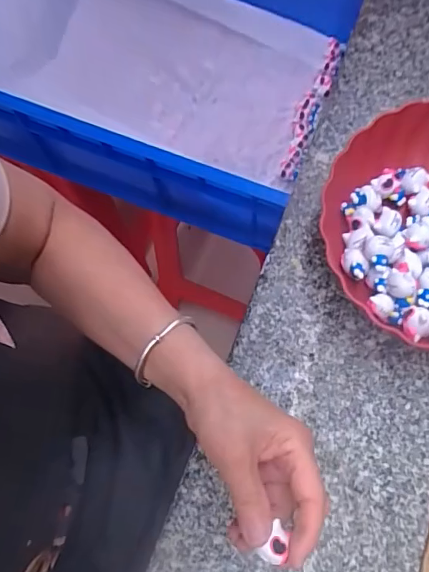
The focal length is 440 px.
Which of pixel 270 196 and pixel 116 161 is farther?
pixel 116 161

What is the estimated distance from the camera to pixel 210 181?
2.034ft

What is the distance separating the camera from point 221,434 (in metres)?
0.260

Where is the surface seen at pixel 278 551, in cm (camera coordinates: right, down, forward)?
(3.9, 15.9, 23.5)

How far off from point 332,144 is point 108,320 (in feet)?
0.963

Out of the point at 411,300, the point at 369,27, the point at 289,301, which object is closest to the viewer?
the point at 411,300

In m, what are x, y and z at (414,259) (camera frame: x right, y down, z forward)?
(0.177, -0.018, 0.385)

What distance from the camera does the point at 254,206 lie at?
0.625 metres

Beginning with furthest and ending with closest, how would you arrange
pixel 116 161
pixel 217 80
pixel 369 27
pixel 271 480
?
pixel 217 80
pixel 116 161
pixel 369 27
pixel 271 480

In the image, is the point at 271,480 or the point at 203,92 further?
the point at 203,92

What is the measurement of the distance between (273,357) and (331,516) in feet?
0.473

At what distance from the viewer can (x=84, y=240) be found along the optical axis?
36.2 cm

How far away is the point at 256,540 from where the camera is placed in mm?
234

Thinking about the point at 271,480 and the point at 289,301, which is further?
the point at 289,301

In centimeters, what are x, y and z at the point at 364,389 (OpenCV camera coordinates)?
(13.4, 9.4, 36.8)

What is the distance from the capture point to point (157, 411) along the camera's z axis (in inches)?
18.04

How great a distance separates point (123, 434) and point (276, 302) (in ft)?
0.681

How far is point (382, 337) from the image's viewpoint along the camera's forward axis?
0.387m

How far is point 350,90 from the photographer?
508 mm

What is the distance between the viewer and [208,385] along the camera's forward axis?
280 millimetres

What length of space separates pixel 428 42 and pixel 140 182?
1.313 feet

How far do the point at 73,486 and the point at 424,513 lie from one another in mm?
296

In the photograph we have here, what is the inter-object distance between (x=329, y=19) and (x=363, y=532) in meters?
0.788
